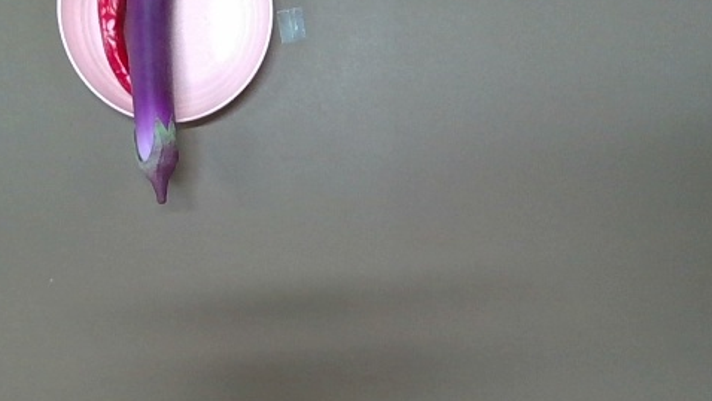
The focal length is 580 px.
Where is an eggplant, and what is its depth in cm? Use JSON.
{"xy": [149, 8], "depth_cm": 50.6}
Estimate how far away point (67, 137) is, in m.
0.568
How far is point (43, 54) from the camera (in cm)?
55.7
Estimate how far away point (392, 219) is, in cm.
57.0
